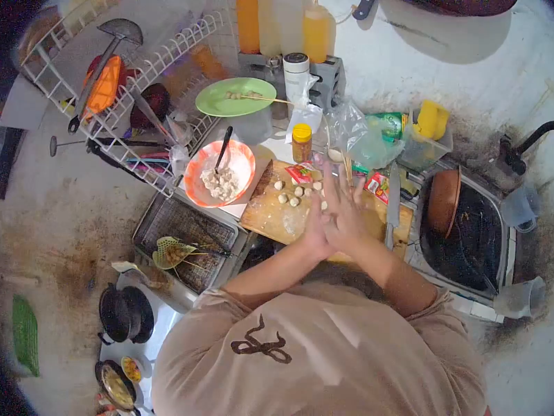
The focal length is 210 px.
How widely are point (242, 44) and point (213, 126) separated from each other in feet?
0.916

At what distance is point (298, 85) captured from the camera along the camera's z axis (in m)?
0.475

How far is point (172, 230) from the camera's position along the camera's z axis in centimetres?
79.5

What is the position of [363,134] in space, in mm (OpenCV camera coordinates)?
(200, -175, 449)

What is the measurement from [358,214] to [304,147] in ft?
0.778

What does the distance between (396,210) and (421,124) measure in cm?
23.8

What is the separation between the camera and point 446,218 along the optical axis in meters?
0.449

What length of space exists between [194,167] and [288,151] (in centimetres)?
26.4

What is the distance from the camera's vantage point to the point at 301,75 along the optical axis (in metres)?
0.453

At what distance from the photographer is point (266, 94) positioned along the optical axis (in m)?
0.515

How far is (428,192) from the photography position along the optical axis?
506 millimetres

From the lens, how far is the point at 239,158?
0.547 meters

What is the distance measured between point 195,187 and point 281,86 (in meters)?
0.354

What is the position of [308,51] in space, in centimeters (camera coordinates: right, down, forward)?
(7.3, -42.0, 45.2)

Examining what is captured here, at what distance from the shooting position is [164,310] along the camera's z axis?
23.86 inches

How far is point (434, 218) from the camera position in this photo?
1.557 feet

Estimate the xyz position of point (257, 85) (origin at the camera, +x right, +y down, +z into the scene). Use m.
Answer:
(-0.059, -0.343, 0.523)
